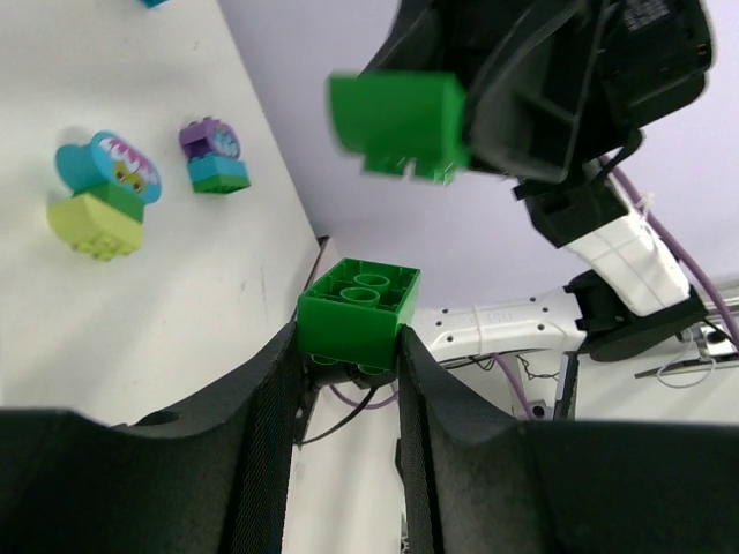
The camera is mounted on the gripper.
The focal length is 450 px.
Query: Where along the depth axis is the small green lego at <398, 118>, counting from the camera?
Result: 0.11 meters
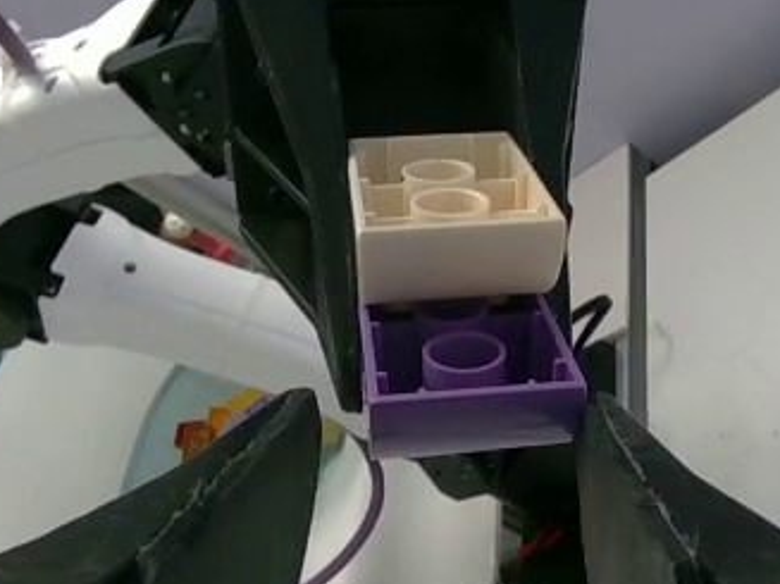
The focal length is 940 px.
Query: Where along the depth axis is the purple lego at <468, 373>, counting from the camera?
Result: 0.14 meters
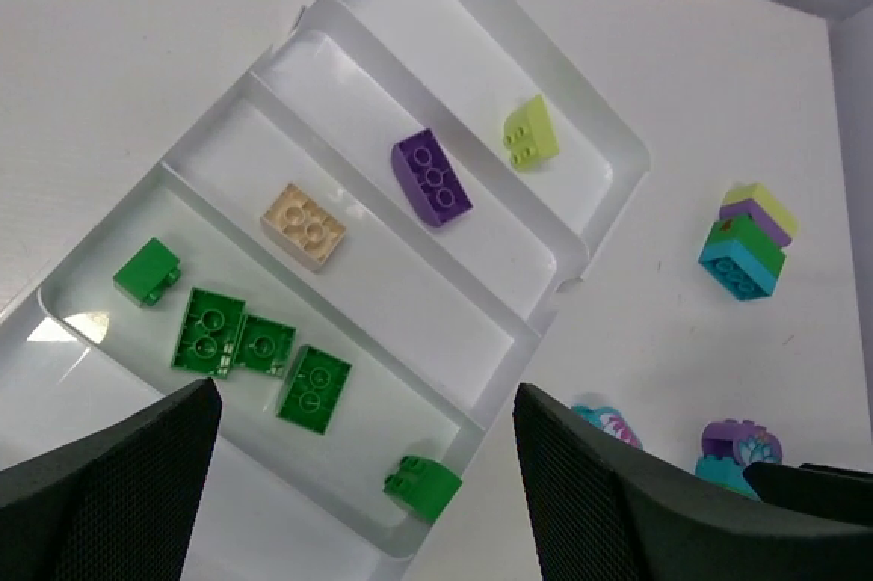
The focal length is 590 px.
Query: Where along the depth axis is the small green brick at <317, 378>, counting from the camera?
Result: 0.37 meters
